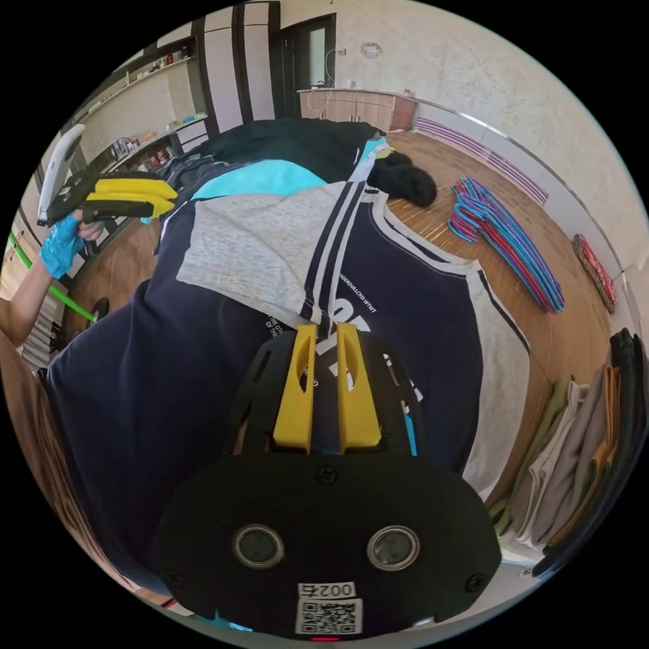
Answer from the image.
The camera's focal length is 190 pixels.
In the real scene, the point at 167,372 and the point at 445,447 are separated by 31.5 cm, point to point.
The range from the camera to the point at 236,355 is 18.6 cm.
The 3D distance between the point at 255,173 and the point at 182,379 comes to 36.4 cm.
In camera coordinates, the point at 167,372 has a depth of 16.3 cm.
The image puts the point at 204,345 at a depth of 18.4 cm.
